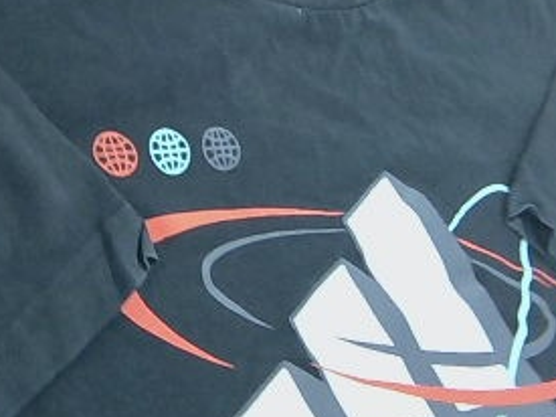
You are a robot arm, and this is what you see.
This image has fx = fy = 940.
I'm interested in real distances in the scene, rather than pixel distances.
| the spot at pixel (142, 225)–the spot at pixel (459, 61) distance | 8 in |
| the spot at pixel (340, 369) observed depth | 15 in |
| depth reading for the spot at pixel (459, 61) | 18 in |
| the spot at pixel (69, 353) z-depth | 12 in |
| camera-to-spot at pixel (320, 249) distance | 15 in |
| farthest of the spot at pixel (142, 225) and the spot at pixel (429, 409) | the spot at pixel (429, 409) |
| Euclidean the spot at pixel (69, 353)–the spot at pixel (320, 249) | 5 in |
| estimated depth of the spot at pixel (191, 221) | 14 in |
